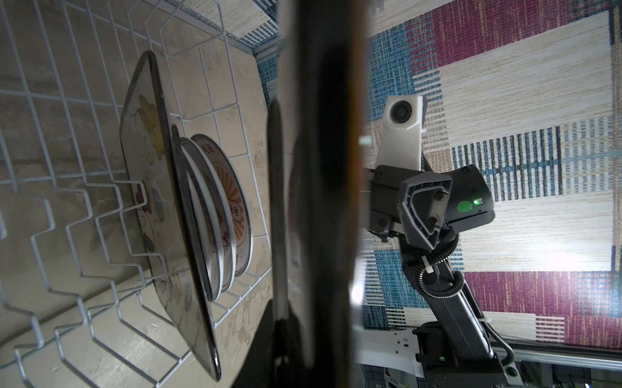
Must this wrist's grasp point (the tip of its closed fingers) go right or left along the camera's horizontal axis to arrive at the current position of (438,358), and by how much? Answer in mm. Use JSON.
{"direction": "right", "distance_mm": 258}

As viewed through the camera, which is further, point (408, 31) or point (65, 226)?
point (408, 31)

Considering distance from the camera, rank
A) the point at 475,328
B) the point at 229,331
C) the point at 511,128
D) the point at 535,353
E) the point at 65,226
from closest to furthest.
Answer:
the point at 65,226 < the point at 475,328 < the point at 229,331 < the point at 511,128 < the point at 535,353

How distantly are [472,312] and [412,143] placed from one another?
288mm

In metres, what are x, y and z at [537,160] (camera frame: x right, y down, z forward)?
(0.597, -0.063, 0.542)

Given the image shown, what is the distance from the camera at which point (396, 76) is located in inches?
24.16

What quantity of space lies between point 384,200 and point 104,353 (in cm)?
37.1

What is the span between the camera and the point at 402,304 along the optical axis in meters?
0.768

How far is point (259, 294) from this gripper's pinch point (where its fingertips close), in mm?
498

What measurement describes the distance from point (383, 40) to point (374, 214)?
1.869 ft

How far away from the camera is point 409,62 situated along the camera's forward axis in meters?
0.594

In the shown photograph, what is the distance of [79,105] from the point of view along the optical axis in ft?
0.893

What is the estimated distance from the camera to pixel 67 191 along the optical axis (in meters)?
0.248

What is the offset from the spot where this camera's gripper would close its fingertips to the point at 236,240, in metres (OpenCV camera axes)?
(-0.069, 0.005, 0.151)

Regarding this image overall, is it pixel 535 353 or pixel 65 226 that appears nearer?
pixel 65 226

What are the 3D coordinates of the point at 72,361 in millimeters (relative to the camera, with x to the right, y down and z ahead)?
(-245, 178, 236)

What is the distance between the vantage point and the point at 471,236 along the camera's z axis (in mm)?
637

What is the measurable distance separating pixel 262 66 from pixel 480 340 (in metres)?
0.848

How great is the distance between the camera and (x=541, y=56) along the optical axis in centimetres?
49.9

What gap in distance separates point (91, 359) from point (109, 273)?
0.088 metres

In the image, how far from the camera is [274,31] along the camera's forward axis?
657mm

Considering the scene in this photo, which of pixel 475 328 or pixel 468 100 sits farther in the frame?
pixel 468 100

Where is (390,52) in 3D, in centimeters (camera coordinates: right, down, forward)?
(25.8, -35.3, 60.4)

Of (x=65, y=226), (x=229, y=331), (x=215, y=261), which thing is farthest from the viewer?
(x=229, y=331)

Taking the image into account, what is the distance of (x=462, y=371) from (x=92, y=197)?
612mm

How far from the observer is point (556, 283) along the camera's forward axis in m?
0.592

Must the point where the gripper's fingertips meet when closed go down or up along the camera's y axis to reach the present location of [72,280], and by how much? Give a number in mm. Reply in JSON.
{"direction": "down", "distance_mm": 47}
